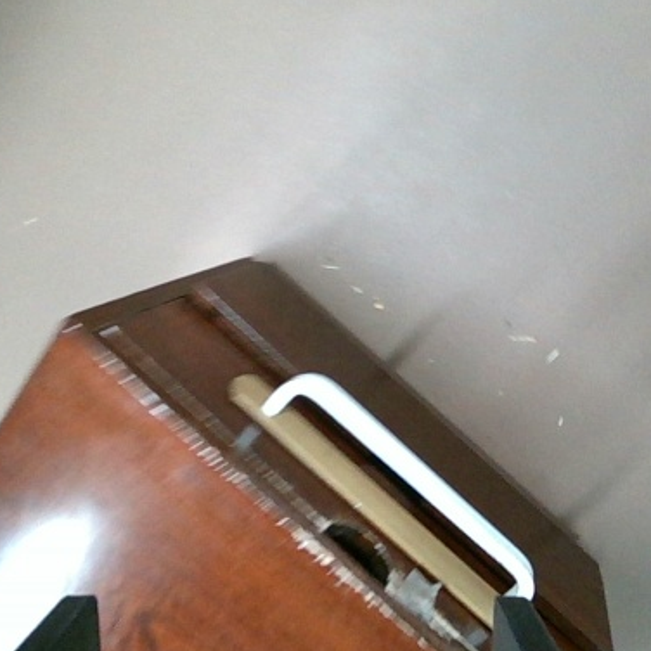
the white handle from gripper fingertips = 0.170 m
